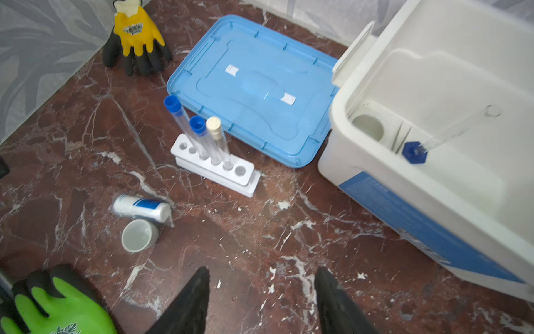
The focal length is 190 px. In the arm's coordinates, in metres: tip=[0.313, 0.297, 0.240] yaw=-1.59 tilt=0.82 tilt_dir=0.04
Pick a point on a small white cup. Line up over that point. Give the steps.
Small white cup: pixel (140, 232)
Going straight down, the gripper lands at: (266, 251)
Offset right in the image ≈ -0.198 m
Offset up in the image ≈ 0.028 m
Image right, in the arm's axes = (cos(yaw), sin(yaw)) = (cos(-1.59), sin(-1.59)) = (-0.019, -1.000)
Image up, in the arm's axes = (-sin(yaw), cos(yaw)) = (1.000, -0.019)
Move = offset right * image right + offset up * image up = -0.198 * (-0.019, -1.000) + 0.028 * (1.000, -0.019) = (0.032, 0.197) m
New position = tip + move = (0.313, 0.297) + (0.032, 0.197) = (0.345, 0.494) m
Distance to move = sqrt(0.032^2 + 0.197^2) = 0.200 m
Lined up to begin with (within 0.02 m)? 0.200 >= 0.02, so no
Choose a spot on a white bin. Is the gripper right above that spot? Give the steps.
White bin: pixel (447, 63)
Going straight down, the gripper lands at: (266, 251)
Offset right in the image ≈ 0.266 m
Offset up in the image ≈ 0.236 m
Image right, in the arm's axes = (cos(yaw), sin(yaw)) = (cos(-1.59), sin(-1.59)) = (-0.019, -1.000)
Image up, in the arm's axes = (-sin(yaw), cos(yaw)) = (1.000, -0.019)
Move = offset right * image right + offset up * image up = 0.266 * (-0.019, -1.000) + 0.236 * (1.000, -0.019) = (0.231, -0.270) m
New position = tip + move = (0.313, 0.297) + (0.231, -0.270) = (0.544, 0.027) m
Distance to move = sqrt(0.231^2 + (-0.270)^2) = 0.355 m
Lined up (within 0.02 m)? 0.355 >= 0.02, so no
